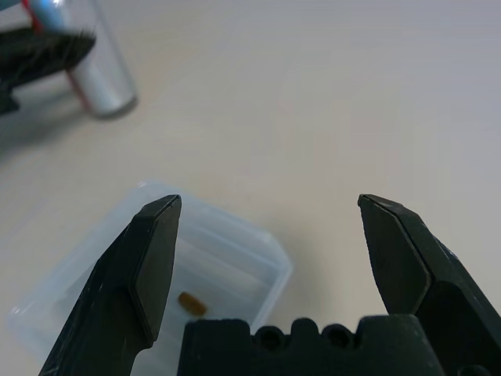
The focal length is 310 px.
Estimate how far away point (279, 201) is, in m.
0.232
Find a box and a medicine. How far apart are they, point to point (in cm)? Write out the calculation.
Box: at (234, 251), depth ≈ 21.0 cm
Medicine: at (188, 303), depth ≈ 19.1 cm
Gap in the image plane ≈ 4.0 cm
Depth gap = 21.0 − 19.1 = 1.9 cm
Total distance = √(gap in the image plane² + depth gap²) = √(4.0² + 1.9²) = 4.4 cm
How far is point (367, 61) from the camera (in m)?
0.343
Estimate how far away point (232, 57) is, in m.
0.388
